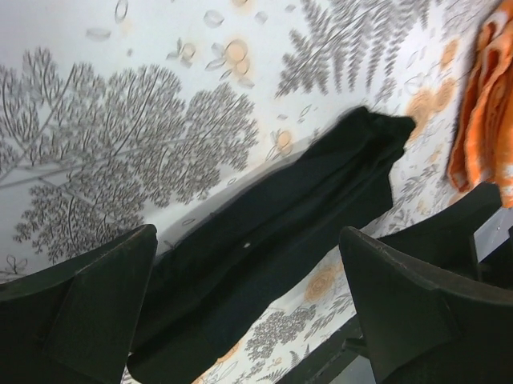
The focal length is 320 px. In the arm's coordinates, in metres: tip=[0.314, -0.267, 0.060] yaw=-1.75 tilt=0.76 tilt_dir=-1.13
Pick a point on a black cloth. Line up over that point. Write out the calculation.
Black cloth: at (212, 286)
Where the gripper would land: (208, 203)
Offset right in the picture ≈ -0.006 m
Offset up in the picture ≈ -0.050 m
Picture right, in the arm's axes = (cos(yaw), sin(yaw)) = (cos(-1.75), sin(-1.75)) = (-0.178, -0.984)
Picture up, in the arm's axes = (-sin(yaw), cos(yaw)) = (0.984, -0.178)
Move = offset right * picture right + offset up * picture up = -0.006 * (-0.178, -0.984) + (-0.050) * (0.984, -0.178) = (-0.048, 0.015) m
Target = tip + move = (0.314, -0.267) + (-0.048, 0.015) = (0.266, -0.252) m
Distance to move = sqrt((-0.048)^2 + 0.015^2) = 0.050 m
Lined up to begin with (within 0.02 m)? 0.050 >= 0.02, so no
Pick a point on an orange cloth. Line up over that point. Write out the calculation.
Orange cloth: at (482, 156)
Where the gripper would land: (208, 203)
Offset right in the picture ≈ 0.324 m
Offset up in the picture ≈ -0.033 m, after correcting for the viewing angle (in raw pixels, the point is above the landing spot)
Picture right, in the arm's axes = (cos(yaw), sin(yaw)) = (cos(-1.75), sin(-1.75)) = (-0.178, -0.984)
Picture up, in the arm's axes = (-sin(yaw), cos(yaw)) = (0.984, -0.178)
Move = offset right * picture right + offset up * picture up = 0.324 * (-0.178, -0.984) + (-0.033) * (0.984, -0.178) = (-0.090, -0.313) m
Target = tip + move = (0.314, -0.267) + (-0.090, -0.313) = (0.224, -0.580) m
Distance to move = sqrt((-0.090)^2 + (-0.313)^2) = 0.326 m
Lined up to begin with (within 0.02 m)? 0.326 >= 0.02, so no
